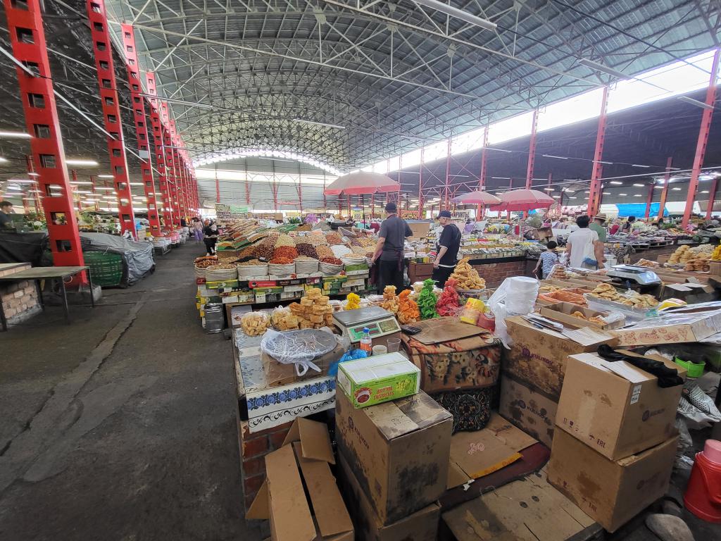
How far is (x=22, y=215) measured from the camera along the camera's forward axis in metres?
10.5

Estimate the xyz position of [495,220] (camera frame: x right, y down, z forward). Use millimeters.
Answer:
(11376, -4248, 24422)

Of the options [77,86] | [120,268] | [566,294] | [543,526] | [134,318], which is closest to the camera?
[543,526]

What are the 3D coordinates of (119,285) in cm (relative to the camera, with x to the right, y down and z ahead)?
(-638, 40, 766)

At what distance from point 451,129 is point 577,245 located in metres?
22.4

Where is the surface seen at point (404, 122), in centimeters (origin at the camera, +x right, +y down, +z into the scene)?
(386, -1302, 2542)

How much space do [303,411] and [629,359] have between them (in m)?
1.96

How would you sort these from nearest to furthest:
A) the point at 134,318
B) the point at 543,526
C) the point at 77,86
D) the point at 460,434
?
1. the point at 543,526
2. the point at 460,434
3. the point at 134,318
4. the point at 77,86

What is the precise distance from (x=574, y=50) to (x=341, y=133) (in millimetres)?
22891

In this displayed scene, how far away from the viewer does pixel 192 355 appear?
3977 mm

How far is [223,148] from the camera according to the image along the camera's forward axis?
33.5 metres

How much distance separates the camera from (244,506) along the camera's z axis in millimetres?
1872

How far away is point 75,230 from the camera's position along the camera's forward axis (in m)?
6.27

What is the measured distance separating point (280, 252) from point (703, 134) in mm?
19189

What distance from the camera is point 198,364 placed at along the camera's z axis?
12.2 feet

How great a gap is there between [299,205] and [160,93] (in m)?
23.1

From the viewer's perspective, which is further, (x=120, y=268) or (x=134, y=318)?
(x=120, y=268)

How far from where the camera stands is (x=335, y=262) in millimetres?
5316

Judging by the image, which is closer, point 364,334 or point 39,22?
point 364,334

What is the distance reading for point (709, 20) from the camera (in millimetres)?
11234

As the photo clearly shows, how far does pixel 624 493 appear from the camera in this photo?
1.58 metres

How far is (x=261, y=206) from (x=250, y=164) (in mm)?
5601
